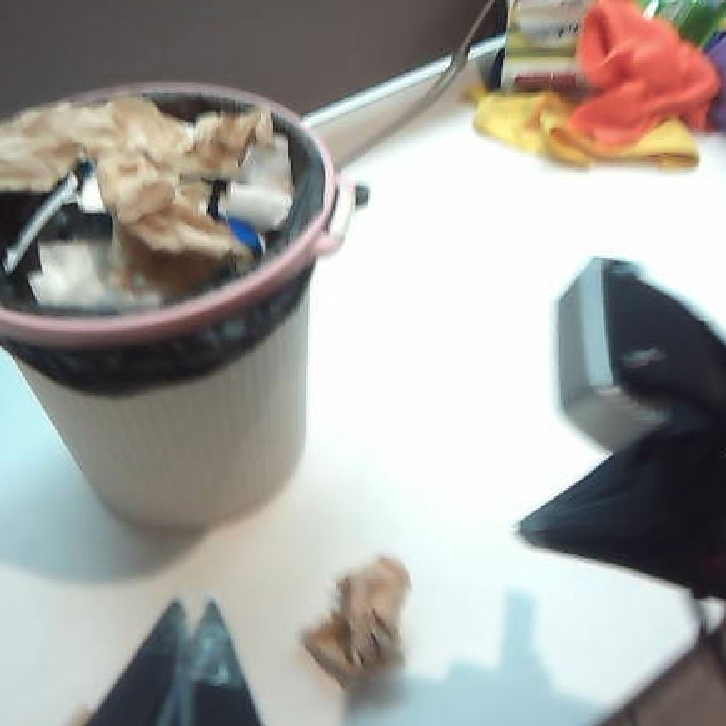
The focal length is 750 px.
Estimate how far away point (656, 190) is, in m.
0.830
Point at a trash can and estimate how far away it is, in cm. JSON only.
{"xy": [175, 402], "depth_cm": 44.6}
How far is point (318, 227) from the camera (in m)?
0.421
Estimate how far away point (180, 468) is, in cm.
50.7
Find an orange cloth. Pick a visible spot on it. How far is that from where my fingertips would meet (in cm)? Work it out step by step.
Where the fingertips would meet: at (194, 631), depth ≈ 9.5 cm
Orange cloth: at (651, 77), depth ≈ 87.0 cm
Ahead = object depth − fingertip depth = 87.0 − 9.5 = 77.5 cm
Right of the fingertips ≈ 44.7 cm
Down from the fingertips ≈ -32.5 cm
Total distance = √(ahead² + right² + down²) = √(77.5² + 44.7² + (-32.5)²) = 95.2 cm
